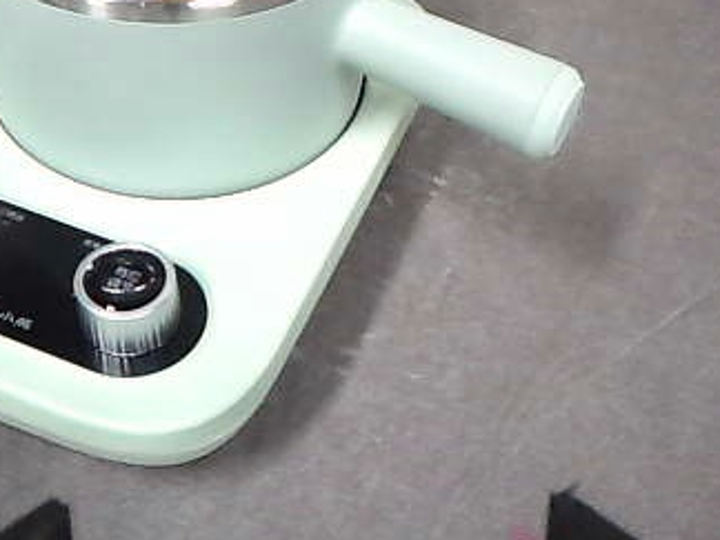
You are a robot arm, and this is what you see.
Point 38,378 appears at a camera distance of 31.2 cm.
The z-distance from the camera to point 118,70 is 31.8 cm.
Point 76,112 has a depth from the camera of 33.7 cm.
